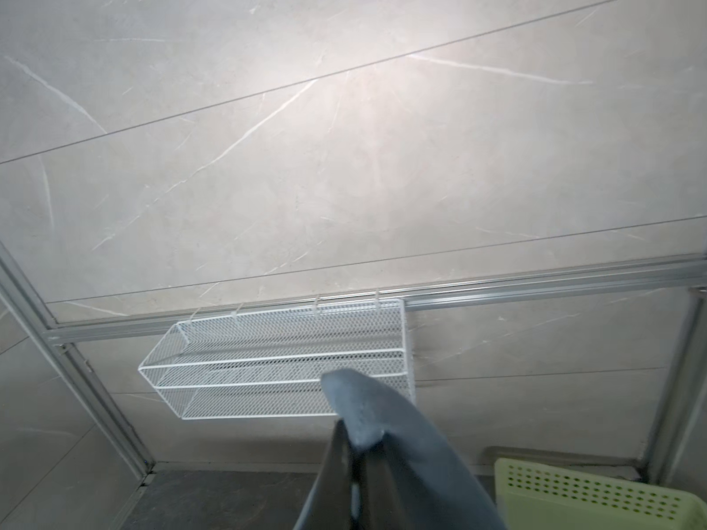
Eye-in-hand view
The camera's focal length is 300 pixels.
Work out how far pixel (69, 92) is from the camera's viewpoint. 436 mm
hey which is further back, pixel (541, 233) or pixel (336, 434) Pixel (541, 233)
Give the 3D distance separating pixel (287, 420) and pixel (241, 120). 587 mm
Estimate how far pixel (69, 92) lies from pixel (336, 434) in the physical scene. 604 mm
Which one is closer to the lens, pixel (264, 267) or pixel (241, 120), in this image? Pixel (241, 120)
Please tell me the depth of pixel (287, 420) as seen from the camera. 684 mm
Would pixel (661, 240) be more than 600 mm from the camera in this shot? (Y/N) N
Could you tell me how far apart pixel (264, 267) and pixel (661, 240) really are? 586 mm
